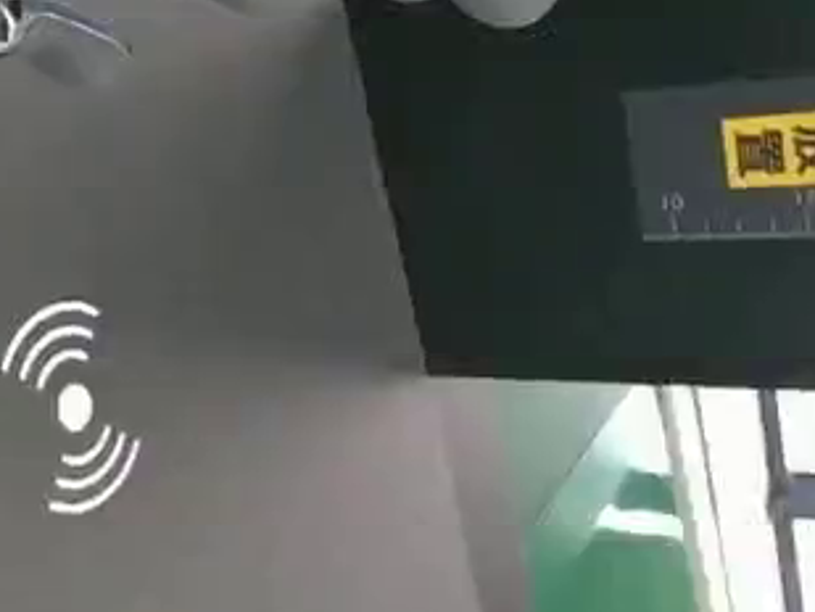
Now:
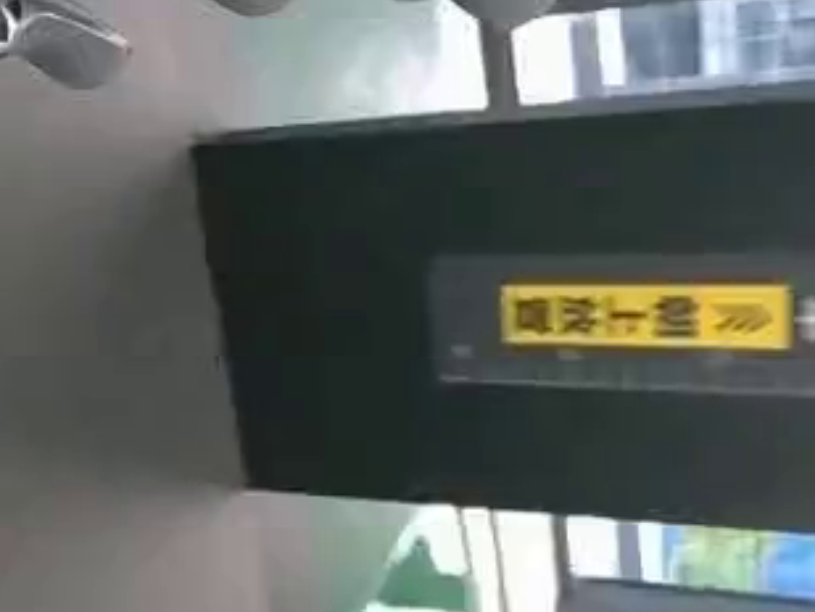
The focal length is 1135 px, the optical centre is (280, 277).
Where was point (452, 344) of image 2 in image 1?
[661, 194]
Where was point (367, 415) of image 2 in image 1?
[561, 285]
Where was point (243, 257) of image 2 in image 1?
[410, 112]
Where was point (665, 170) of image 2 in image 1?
out of view
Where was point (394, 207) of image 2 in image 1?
[583, 36]
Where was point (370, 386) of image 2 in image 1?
[563, 251]
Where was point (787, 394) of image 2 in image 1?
out of view
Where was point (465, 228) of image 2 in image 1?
[672, 54]
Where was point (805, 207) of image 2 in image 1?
out of view
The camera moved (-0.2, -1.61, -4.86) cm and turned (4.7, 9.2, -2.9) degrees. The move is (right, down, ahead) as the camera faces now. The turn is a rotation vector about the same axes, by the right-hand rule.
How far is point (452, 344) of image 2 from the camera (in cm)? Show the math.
Same point in image 1: (661, 194)
Lens distortion: small
Corrected for the turn = (661, 194) rotated by (-4.7, -9.2, 2.9) degrees = (468, 303)
Shift in y = 303 - 344 = -41 px
Pixels from centre = 303 - 277 = 26 px
Depth = (focal length · move down - pixels from centre · move ahead) / shift = (1135 · (-1.61) - 26 · (-4.86)) / (-41) = (-1827.35 - (-126.36)) / (-41) = -1700.99 / (-41) = 41.5 cm
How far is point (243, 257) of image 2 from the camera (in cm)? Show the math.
Same point in image 1: (410, 112)
Lens distortion: small
Corrected for the turn = (410, 112) rotated by (-4.7, -9.2, 2.9) degrees = (233, 209)
Shift in y = 209 - 257 = -48 px
Pixels from centre = 209 - 277 = -68 px
Depth = (focal length · move down - pixels from centre · move ahead) / shift = (1135 · (-1.61) - (-68) · (-4.86)) / (-48) = (-1827.35 - 330.48) / (-48) = -2157.83 / (-48) = 45.0 cm
